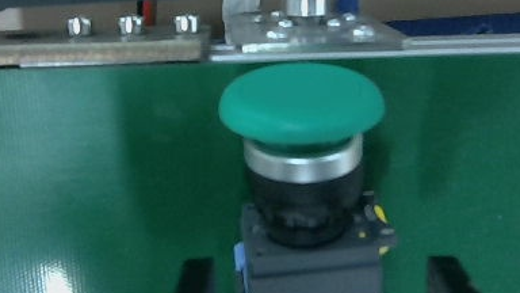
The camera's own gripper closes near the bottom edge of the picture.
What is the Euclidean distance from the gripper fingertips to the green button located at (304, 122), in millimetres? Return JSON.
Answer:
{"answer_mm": 46}
